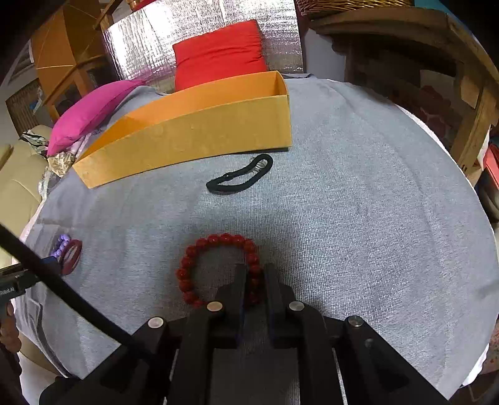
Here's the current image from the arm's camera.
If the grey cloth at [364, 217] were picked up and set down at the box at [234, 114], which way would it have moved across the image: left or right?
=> left
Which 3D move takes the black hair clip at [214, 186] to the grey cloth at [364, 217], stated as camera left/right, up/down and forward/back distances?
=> right: 5.0 in, then down: 1.2 in, then back: 1.7 in
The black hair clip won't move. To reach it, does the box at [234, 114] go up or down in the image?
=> down
